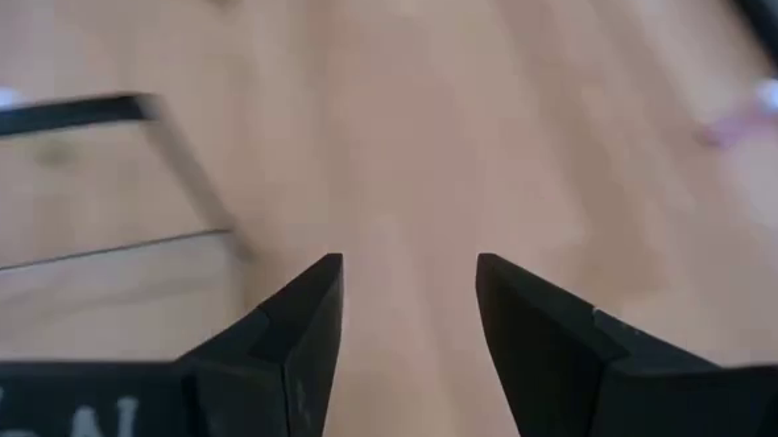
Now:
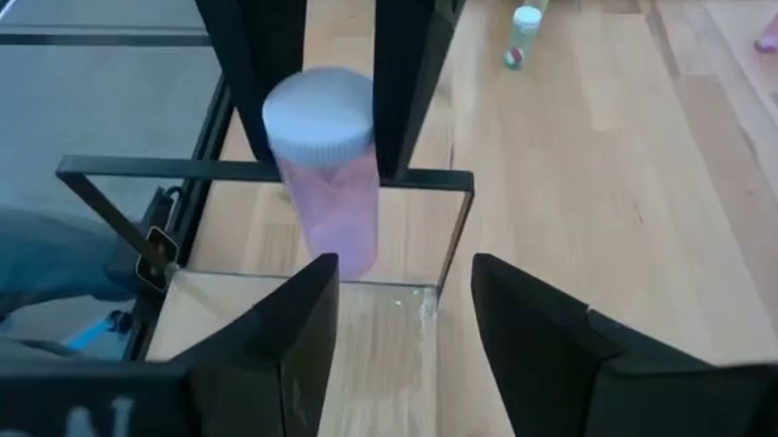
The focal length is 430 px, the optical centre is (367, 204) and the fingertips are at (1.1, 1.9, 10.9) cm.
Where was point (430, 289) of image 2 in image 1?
[221, 236]
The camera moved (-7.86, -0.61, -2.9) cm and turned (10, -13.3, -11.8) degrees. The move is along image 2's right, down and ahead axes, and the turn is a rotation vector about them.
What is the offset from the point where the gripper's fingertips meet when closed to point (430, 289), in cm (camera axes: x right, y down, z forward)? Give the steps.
Match in image 1: (221, 236)
Lens distortion: small
Without the rotation = (221, 236) rotated by (-10, 13.3, 11.8) degrees = (313, 289)
Shift in x = 313 − 430 = -117 px
Pixels from centre = 313 − 367 = -54 px
Depth = (focal length × move right − pixels from centre × move ahead) ÷ shift = (430 × (-7.86) − (-54) × (-2.9)) ÷ (-117) = (-3379.8 − 156.6) ÷ (-117) = -3536.4 ÷ (-117) = 30.2 cm
Right of the camera = (x − centre x) × depth ÷ focal length = (430 − 367) × 30.2 ÷ 430 = 4.4 cm
Down from the camera = (y − centre y) × depth ÷ focal length = (289 − 204) × 30.2 ÷ 430 = 6.0 cm
Offset = (right, down, depth) − fingertips = (4.4, 6.0, 30.2) − (1.1, 1.9, 10.9) = (3.3, 4.1, 19.3) cm
Would closing now pinch that exact spot? no
